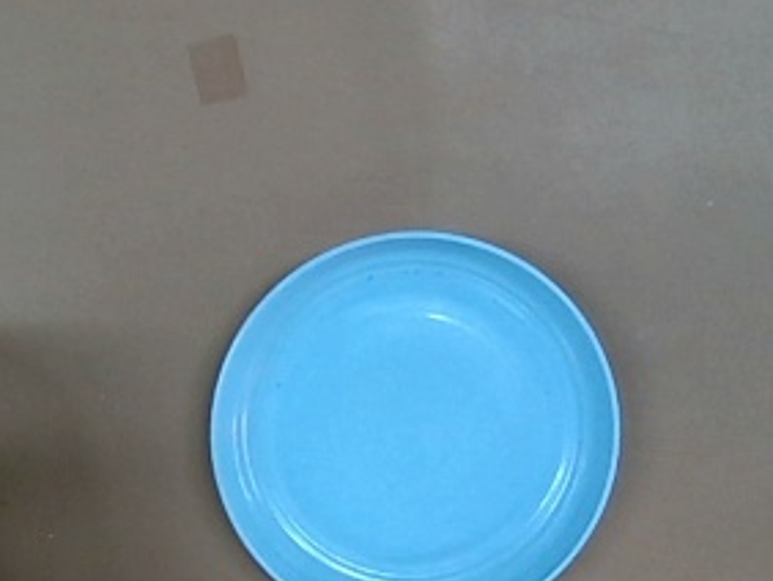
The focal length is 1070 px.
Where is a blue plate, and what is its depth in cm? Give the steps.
Pixel: (418, 420)
Edges: (212, 433), (618, 433)
Size in the image = 618 − 212 = 406 px
True size ≈ 19.8 cm
Depth = focal length × true size ÷ size in the image = 1070 × 19.8 ÷ 406 = 52.2 cm
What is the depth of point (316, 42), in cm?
51.1
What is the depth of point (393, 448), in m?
0.535
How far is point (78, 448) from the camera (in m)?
0.547
